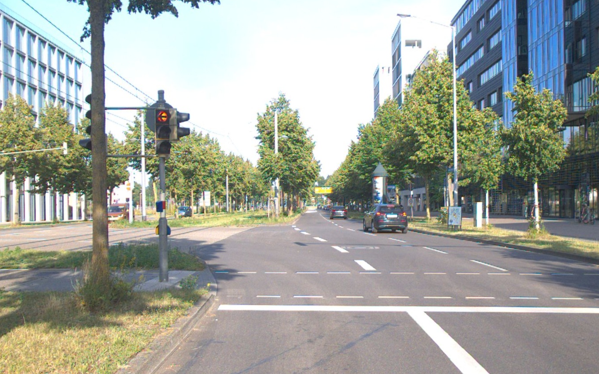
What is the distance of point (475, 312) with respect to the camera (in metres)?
10.1

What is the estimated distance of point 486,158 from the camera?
3642cm

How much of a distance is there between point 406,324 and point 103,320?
3.72 m

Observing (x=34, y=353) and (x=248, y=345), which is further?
(x=248, y=345)

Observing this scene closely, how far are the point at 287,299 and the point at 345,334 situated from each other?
3.30 metres

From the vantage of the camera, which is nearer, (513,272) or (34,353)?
(34,353)

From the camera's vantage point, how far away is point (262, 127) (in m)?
65.5

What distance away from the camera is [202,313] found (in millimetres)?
9266

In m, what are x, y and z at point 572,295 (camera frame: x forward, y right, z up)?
(11.95, 4.63, -1.75)

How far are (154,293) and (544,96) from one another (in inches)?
851

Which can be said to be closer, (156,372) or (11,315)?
(156,372)

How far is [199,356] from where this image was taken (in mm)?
7163

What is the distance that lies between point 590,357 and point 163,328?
14.7ft

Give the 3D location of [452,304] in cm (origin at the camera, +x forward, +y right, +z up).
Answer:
(1084, 233, -171)

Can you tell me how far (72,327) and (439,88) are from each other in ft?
128

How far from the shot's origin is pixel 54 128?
74.7 meters

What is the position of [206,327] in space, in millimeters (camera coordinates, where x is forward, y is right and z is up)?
(8884, -1152, -1653)

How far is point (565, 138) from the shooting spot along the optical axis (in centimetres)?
2816

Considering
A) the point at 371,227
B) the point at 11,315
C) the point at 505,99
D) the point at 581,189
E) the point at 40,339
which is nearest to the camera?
the point at 40,339

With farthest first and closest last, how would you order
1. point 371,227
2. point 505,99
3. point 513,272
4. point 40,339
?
point 371,227
point 505,99
point 513,272
point 40,339

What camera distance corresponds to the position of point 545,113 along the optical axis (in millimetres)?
27683

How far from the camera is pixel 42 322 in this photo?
28.1 feet

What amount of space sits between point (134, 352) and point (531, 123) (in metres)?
23.0
